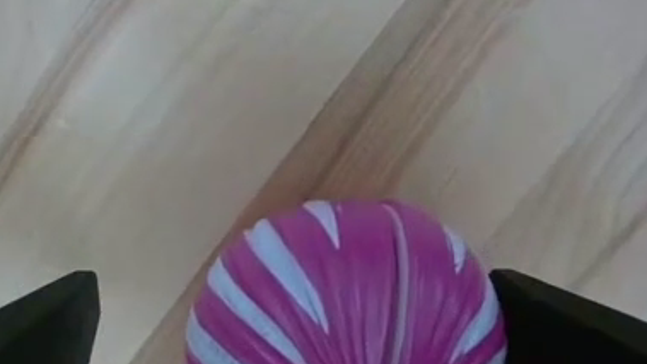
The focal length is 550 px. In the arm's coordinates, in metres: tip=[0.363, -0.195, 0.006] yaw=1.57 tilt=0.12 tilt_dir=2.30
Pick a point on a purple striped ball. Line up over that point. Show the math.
Purple striped ball: pixel (342, 344)
Going straight down, the gripper lands at: (298, 299)
Error right in the picture ≈ 0.002 m
Error up in the picture ≈ 0.004 m
Picture right, in the arm's axes = (cos(yaw), sin(yaw)) = (cos(1.57), sin(1.57)) = (0.001, 1.000)
Picture up, in the arm's axes = (-sin(yaw), cos(yaw)) = (-1.000, 0.001)
Move = error right × picture right + error up × picture up = 0.002 × (0.001, 1.000) + 0.004 × (-1.000, 0.001) = (-0.004, 0.002) m
New position = tip + move = (0.363, -0.195) + (-0.004, 0.002) = (0.359, -0.193) m
Length of the move = √((-0.004)² + 0.002²) = 0.004 m
Lined up to begin with (within 0.02 m)? 0.004 < 0.02, so yes
